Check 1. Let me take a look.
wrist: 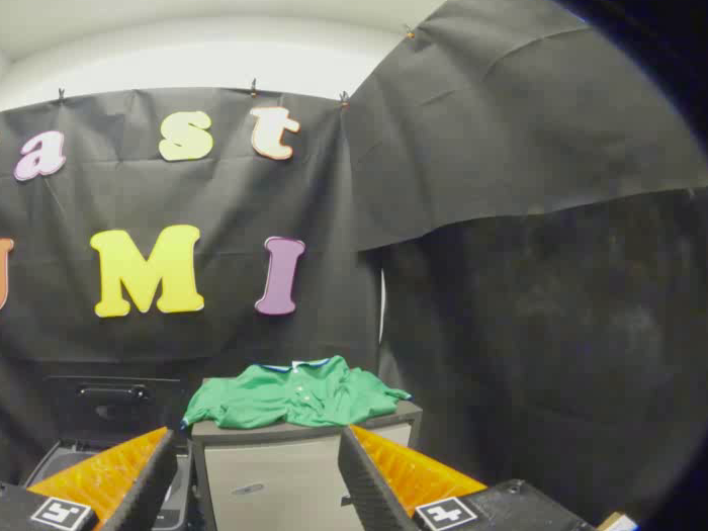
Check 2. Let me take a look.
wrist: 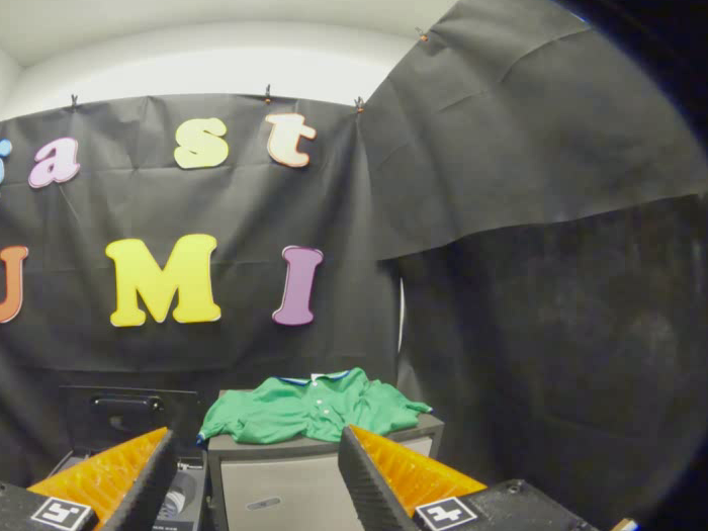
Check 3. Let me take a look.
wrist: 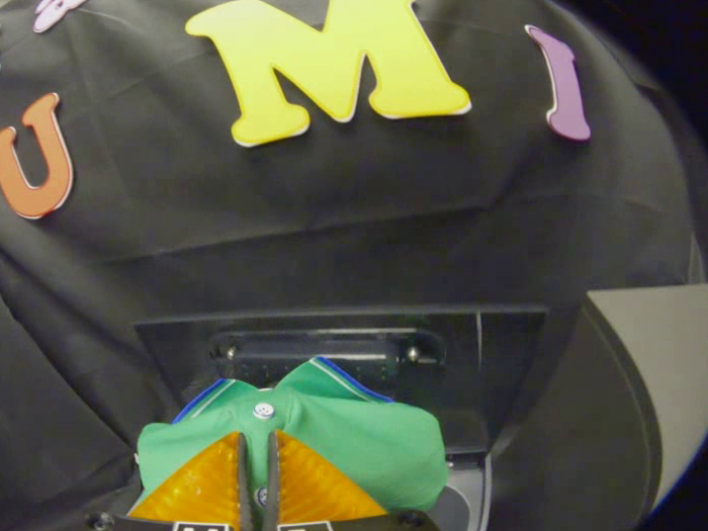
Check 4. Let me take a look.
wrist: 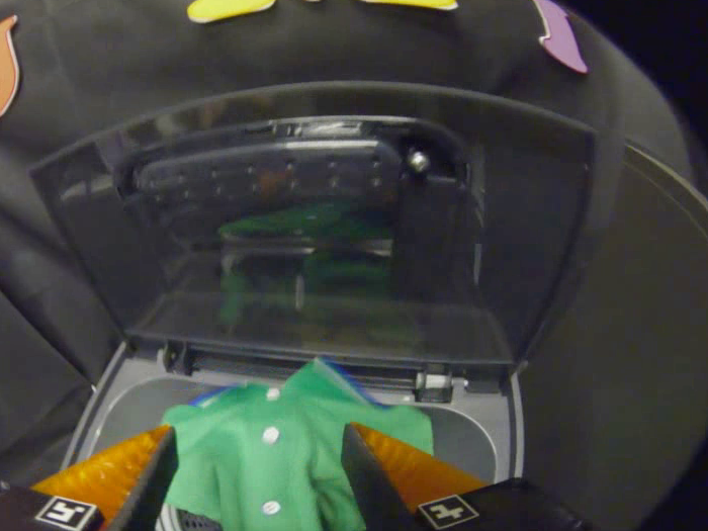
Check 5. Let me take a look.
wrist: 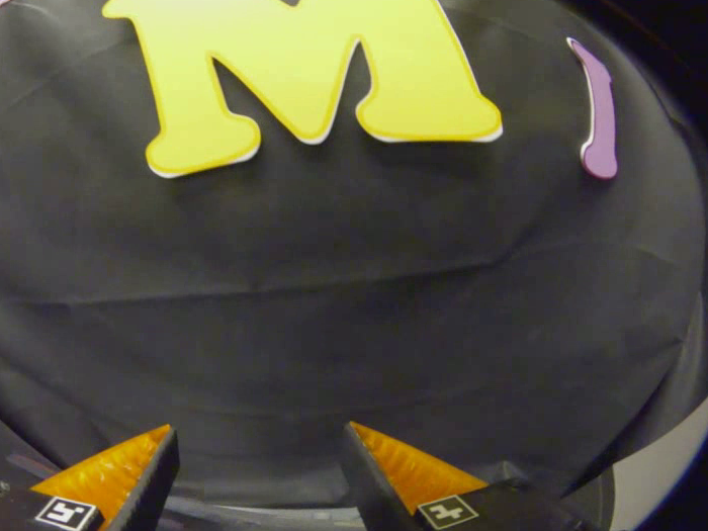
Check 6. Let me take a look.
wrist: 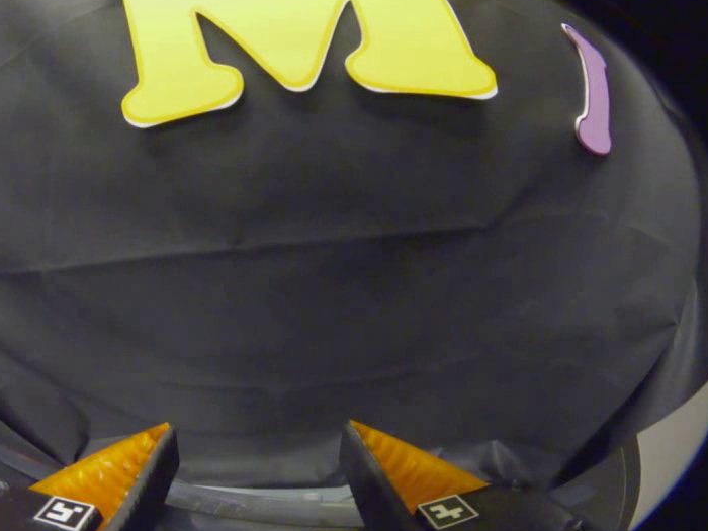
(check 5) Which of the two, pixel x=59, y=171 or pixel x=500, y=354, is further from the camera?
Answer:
pixel x=500, y=354
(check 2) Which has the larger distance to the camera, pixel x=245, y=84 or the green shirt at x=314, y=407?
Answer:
pixel x=245, y=84
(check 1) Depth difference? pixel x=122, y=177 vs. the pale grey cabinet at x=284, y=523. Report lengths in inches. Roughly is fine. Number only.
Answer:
18
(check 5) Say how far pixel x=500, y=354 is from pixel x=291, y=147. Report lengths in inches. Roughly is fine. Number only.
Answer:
18
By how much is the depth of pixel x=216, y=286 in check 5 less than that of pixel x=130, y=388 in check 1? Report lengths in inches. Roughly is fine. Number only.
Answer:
8
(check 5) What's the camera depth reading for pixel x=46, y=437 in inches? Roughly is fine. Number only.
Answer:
19
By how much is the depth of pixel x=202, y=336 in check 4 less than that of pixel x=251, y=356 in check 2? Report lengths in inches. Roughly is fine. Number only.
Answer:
29
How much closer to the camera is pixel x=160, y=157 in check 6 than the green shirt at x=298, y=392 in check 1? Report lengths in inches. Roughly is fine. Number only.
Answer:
12
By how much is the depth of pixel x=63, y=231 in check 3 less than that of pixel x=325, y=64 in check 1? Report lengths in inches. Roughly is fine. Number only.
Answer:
33
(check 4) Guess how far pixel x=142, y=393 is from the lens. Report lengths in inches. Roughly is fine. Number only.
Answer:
8
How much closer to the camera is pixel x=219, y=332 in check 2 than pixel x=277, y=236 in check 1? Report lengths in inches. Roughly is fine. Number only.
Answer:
6
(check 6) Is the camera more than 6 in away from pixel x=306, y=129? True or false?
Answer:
true
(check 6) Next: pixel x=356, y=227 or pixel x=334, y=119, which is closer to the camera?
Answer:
pixel x=334, y=119
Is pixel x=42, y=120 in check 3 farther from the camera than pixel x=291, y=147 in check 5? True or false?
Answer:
true
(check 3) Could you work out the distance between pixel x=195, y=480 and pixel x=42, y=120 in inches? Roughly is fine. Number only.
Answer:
30
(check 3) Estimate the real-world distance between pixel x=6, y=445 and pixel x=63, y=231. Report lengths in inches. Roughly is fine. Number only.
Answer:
31
